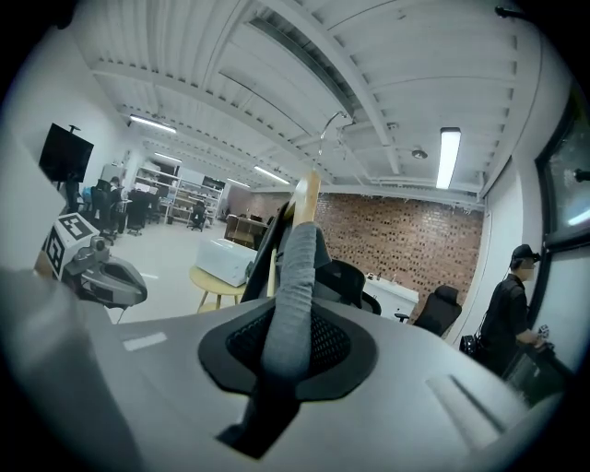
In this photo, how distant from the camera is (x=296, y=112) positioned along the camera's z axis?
1.376 meters

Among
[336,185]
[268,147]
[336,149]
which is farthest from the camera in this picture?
[336,185]

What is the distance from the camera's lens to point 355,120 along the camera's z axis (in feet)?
4.922

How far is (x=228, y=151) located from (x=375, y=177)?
12.203 ft

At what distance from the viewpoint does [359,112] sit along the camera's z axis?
133.2cm

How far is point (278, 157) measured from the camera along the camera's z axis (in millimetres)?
3377

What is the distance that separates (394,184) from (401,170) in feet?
1.399

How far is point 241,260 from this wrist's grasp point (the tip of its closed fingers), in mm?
960

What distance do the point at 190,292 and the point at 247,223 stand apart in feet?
7.904

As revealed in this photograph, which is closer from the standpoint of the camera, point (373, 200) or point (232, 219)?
point (373, 200)

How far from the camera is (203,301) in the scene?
115.8cm

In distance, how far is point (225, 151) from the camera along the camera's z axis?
330.9 centimetres

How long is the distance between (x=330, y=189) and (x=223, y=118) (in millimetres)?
3023

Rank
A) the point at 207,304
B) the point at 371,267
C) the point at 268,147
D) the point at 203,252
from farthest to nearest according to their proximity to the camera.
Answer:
the point at 268,147
the point at 371,267
the point at 207,304
the point at 203,252

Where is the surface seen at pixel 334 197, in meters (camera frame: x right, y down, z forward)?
(1.054, -0.896, 3.558)

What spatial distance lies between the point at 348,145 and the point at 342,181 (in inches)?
64.62

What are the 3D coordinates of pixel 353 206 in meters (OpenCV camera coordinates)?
(1.389, -0.577, 3.101)

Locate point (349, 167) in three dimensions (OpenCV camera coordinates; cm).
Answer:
(101.8, -117.9, 232.8)

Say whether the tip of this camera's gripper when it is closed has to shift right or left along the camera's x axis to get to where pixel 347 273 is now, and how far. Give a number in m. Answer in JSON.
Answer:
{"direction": "right", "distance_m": 0.287}

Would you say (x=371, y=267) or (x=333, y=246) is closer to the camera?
(x=371, y=267)

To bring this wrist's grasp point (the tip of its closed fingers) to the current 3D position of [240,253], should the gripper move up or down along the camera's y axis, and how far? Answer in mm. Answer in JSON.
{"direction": "down", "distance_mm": 115}

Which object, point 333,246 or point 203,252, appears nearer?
point 203,252

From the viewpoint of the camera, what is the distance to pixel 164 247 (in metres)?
2.443

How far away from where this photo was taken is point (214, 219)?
4997 millimetres

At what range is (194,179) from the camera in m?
4.631

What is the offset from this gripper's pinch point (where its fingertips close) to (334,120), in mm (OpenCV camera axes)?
(455, -1306, 1187)

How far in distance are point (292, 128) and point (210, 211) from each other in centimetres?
445.8
